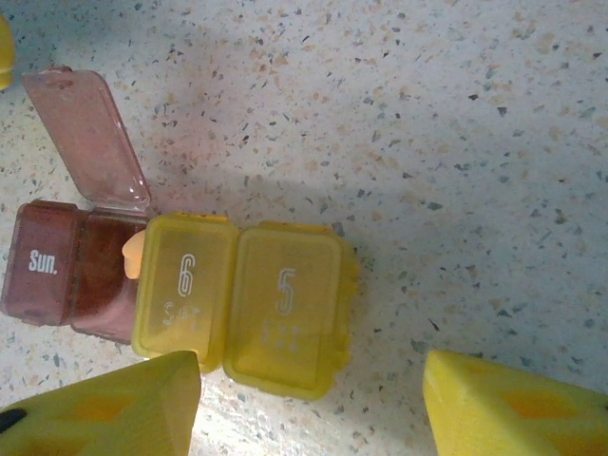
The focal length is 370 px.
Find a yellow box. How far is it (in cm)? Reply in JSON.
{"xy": [288, 341], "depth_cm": 8.9}
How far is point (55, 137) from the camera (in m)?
0.101
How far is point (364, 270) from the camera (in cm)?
10.9
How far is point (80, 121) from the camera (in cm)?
9.5
